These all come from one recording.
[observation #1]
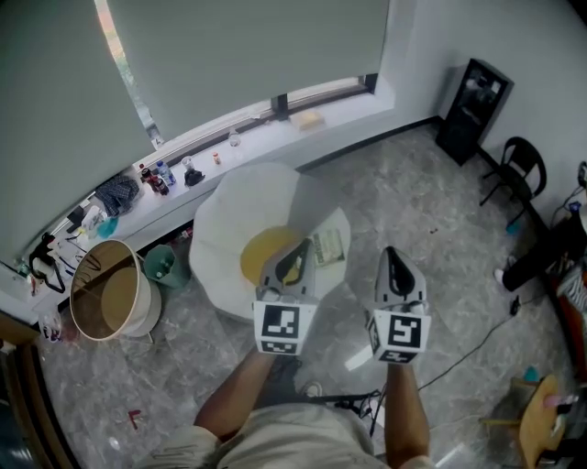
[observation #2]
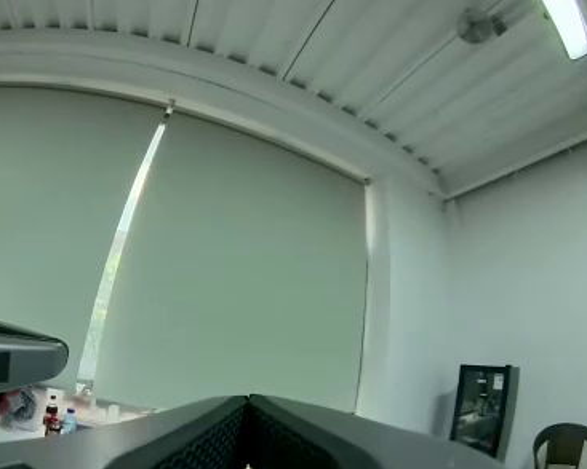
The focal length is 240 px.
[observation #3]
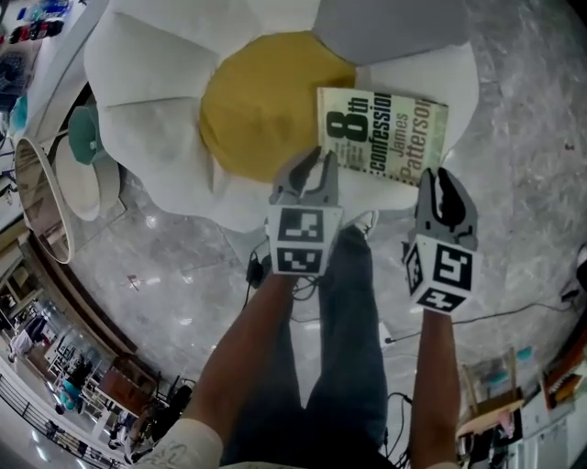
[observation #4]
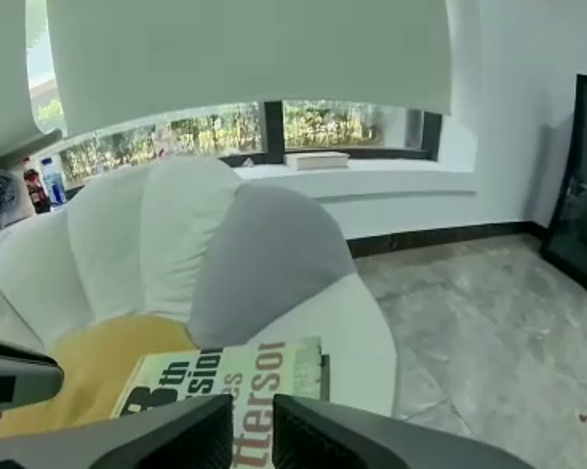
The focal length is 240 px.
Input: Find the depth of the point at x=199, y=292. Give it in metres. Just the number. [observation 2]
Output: 1.23
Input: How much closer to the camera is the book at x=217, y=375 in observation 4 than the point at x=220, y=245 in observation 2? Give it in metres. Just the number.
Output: 1.19
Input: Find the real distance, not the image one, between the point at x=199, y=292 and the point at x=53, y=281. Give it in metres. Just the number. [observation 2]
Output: 0.80
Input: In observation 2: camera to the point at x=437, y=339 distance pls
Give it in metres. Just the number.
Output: 1.92
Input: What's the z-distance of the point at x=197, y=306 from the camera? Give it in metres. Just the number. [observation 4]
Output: 0.40
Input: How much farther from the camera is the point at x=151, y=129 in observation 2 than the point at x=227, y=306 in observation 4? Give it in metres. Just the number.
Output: 1.06
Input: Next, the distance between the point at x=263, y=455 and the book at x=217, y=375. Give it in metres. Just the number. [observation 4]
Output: 0.10
